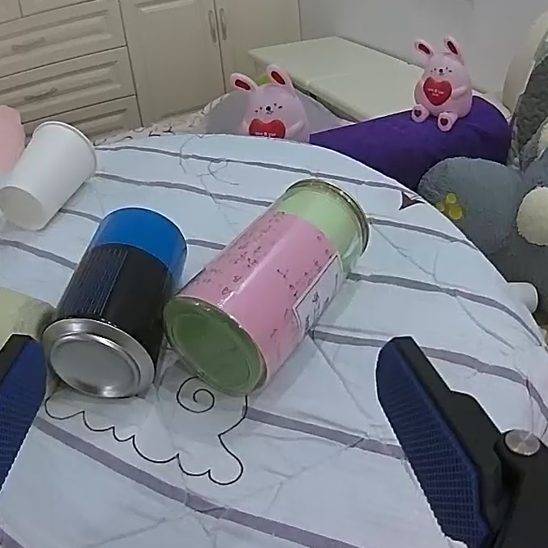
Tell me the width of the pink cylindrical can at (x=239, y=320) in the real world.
6.2 centimeters
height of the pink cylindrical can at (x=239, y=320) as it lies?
6.2 centimeters
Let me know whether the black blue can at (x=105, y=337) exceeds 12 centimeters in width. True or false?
False
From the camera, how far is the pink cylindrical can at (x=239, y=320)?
23.0 centimeters
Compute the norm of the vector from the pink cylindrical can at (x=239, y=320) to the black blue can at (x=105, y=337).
6.8 centimeters
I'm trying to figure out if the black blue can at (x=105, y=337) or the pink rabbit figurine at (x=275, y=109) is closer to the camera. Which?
The black blue can
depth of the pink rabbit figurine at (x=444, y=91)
81.2 centimeters
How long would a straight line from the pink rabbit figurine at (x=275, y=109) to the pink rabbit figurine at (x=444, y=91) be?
33.8 centimeters
